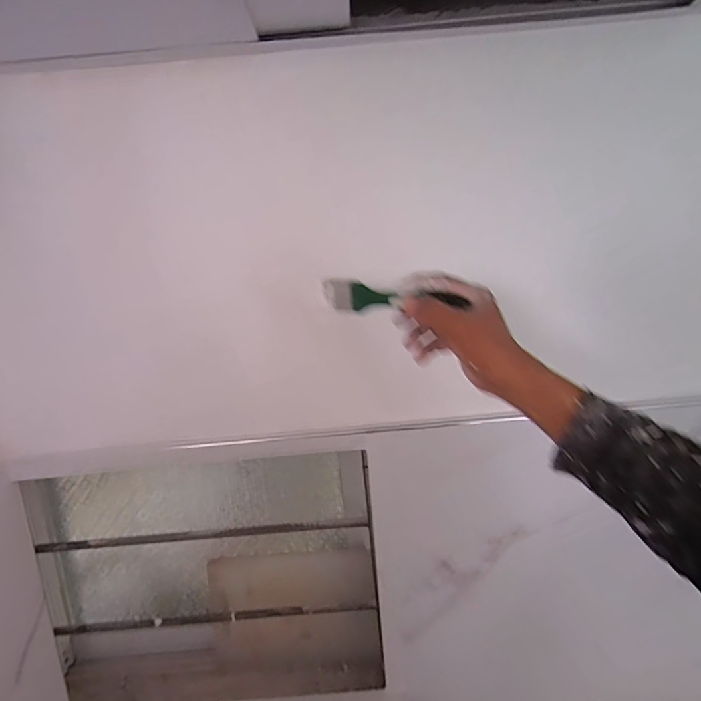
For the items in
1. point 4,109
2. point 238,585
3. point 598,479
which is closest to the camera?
point 598,479

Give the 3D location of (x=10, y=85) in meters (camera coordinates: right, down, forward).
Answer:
(-0.534, -0.416, 0.664)

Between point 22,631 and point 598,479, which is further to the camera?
point 22,631

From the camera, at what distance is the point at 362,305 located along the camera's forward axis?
46.5cm

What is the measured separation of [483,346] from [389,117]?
576mm

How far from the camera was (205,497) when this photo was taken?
0.899 meters

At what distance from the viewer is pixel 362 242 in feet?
2.909

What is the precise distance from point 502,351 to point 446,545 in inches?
19.69

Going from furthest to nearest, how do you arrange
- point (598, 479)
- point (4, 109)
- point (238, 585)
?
1. point (238, 585)
2. point (4, 109)
3. point (598, 479)

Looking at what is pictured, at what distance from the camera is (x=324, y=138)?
81.6cm

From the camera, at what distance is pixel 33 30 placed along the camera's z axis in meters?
0.708

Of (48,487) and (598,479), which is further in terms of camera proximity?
(48,487)

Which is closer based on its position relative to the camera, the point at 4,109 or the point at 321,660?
the point at 4,109

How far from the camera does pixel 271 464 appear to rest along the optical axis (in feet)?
2.933

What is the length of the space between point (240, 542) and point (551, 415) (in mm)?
822

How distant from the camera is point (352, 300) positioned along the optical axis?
0.463 m

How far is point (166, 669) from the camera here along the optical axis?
3.002ft

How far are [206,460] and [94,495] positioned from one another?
25.9 cm

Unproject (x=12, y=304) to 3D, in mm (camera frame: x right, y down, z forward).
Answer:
(-571, -77, 715)

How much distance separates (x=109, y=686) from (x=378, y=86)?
1327 millimetres

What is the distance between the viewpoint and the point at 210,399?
2.961ft

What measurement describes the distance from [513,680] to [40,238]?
3.739 feet

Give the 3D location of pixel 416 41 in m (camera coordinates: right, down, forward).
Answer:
(0.105, -0.494, 0.676)
